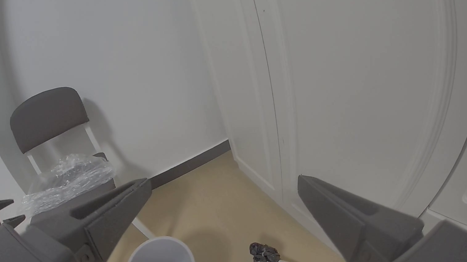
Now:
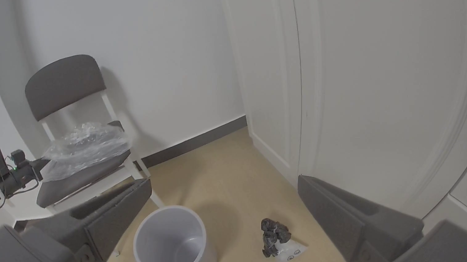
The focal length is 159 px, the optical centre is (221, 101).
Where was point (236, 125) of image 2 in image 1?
[220, 150]
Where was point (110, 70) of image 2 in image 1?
[92, 102]
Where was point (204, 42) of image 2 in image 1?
[184, 70]
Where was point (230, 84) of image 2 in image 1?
[212, 110]
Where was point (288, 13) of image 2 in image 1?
[258, 48]
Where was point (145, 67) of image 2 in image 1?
[127, 98]
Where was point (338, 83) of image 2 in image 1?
[308, 112]
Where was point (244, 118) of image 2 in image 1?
[227, 143]
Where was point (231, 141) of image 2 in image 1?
[217, 166]
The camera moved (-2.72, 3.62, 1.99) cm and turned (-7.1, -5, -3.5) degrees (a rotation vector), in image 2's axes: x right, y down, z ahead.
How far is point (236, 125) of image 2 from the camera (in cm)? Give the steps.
In image 1: (220, 150)
Lens distortion: small
Without the rotation = (220, 150) rotated by (7.1, 5, 3.5) degrees = (231, 129)
Shift in x = 231 - 236 = -5 px, too small to triangulate
Depth by eye ≈ 113.4 cm
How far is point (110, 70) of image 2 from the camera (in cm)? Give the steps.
In image 1: (92, 102)
Lens distortion: too large to triangulate
Depth by eye ≈ 71.0 cm
